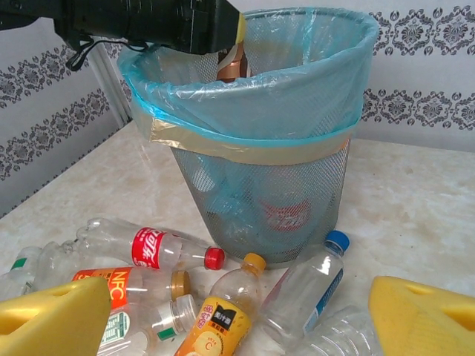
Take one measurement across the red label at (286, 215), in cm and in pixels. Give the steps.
Physical span ≈ 5.3 cm
Opposite edges: (267, 217), (309, 214)
Span in pixels = √((309 - 267)² + (217 - 214)²) = 42 px
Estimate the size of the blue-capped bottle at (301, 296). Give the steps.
Physical span ≈ 16.4 cm
Opposite edges: (271, 337), (347, 237)
Span in pixels = √((347 - 271)² + (337 - 237)²) = 126 px
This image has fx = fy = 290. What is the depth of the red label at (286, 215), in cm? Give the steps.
Depth = focal length · physical span / span in pixels = 290 · 5.3 / 42 = 36.6 cm
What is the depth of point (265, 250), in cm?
39.7
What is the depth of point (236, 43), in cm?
32.8
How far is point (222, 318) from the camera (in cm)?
31.4
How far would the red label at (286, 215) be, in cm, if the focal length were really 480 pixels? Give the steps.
Depth = focal length · physical span / span in pixels = 480 · 5.3 / 42 = 60.6 cm
